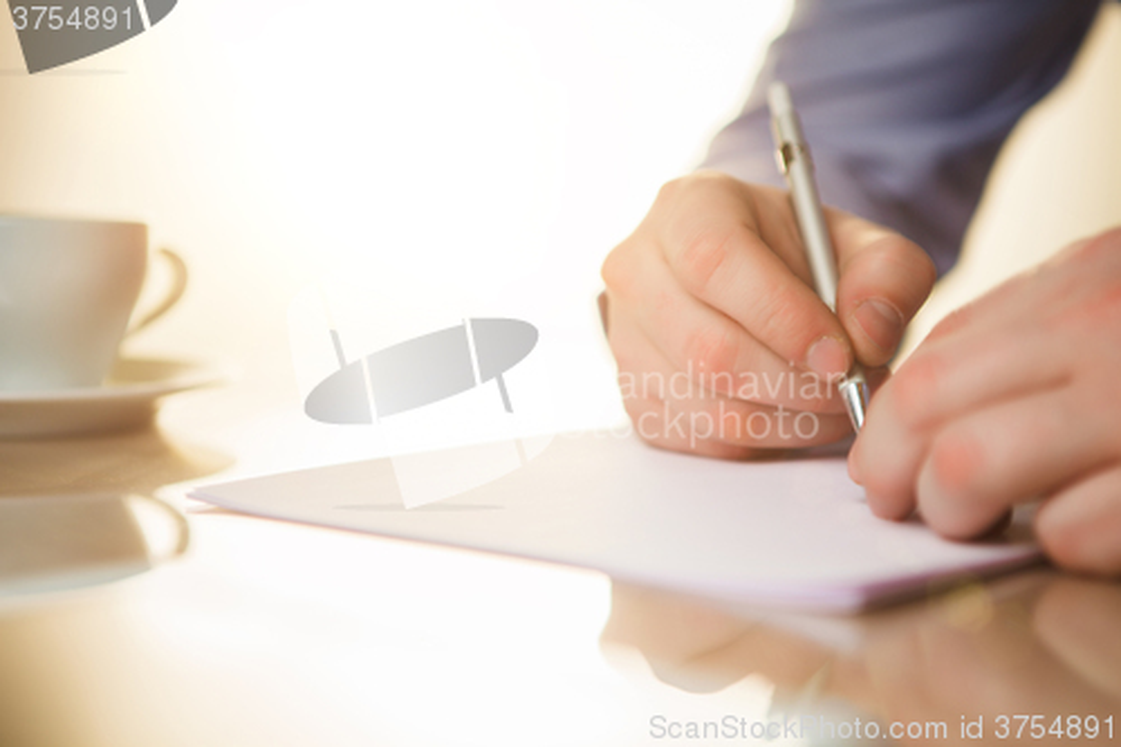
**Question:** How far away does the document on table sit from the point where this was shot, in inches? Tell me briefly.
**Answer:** 15.3 inches or so.

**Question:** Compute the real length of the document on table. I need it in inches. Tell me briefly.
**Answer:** About 10.2 inches, I think.

